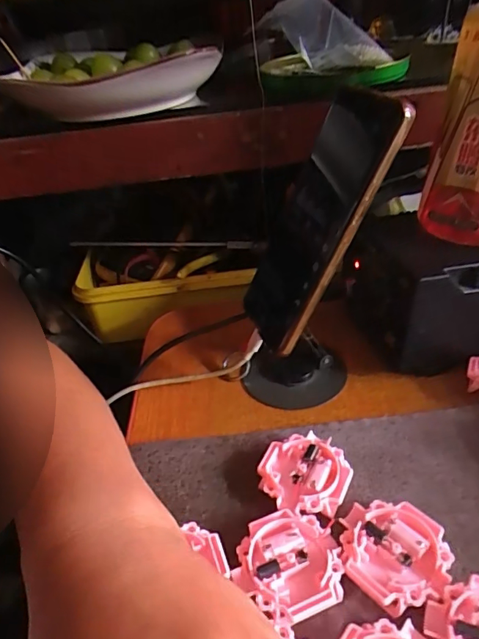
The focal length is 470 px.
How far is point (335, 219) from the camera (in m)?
0.294
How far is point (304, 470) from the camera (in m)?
0.275
